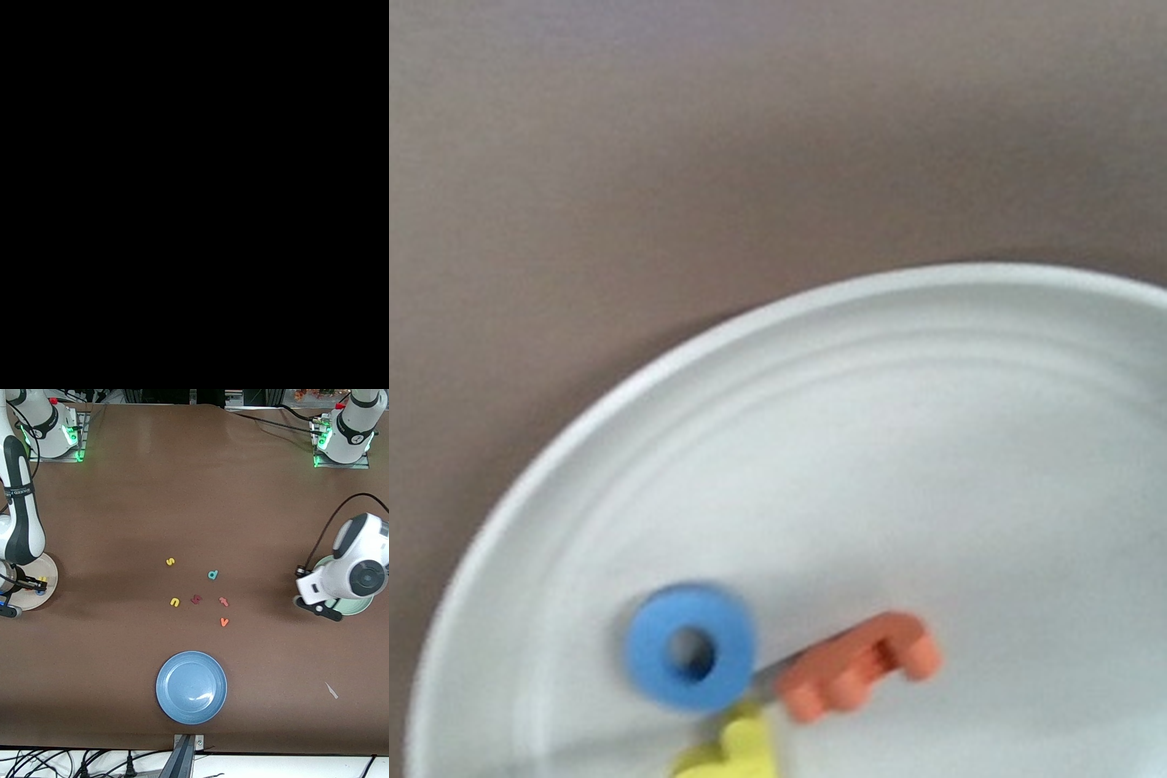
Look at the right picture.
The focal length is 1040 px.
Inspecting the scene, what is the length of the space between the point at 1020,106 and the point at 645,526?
100 mm

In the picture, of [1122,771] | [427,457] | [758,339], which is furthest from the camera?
[1122,771]

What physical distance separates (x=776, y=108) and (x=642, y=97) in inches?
0.90

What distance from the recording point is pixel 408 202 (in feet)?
0.593

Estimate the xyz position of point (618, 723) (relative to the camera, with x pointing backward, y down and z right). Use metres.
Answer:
(-0.201, 0.067, -0.032)

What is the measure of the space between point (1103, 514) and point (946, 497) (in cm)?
3.1

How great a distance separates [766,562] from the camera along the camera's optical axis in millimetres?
196

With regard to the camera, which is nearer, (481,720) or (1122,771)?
(481,720)

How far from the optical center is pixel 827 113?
183 mm

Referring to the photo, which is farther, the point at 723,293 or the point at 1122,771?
the point at 1122,771

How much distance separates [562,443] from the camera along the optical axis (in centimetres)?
16.9

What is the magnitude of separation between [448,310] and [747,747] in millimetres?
101

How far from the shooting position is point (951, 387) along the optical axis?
0.187 meters

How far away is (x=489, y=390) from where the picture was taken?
0.190m

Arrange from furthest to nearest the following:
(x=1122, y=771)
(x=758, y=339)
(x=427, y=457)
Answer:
(x=1122, y=771) > (x=427, y=457) > (x=758, y=339)

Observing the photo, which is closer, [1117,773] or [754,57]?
[754,57]

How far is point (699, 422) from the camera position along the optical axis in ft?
0.600

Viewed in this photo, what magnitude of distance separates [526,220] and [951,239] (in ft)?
0.246

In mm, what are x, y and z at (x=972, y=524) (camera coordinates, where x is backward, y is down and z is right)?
(-198, 26, 37)

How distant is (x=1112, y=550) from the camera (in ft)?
0.658

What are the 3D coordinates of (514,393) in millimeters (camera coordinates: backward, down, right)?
(-190, 1, -49)

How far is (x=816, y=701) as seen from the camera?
195 millimetres

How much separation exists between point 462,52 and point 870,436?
0.095m
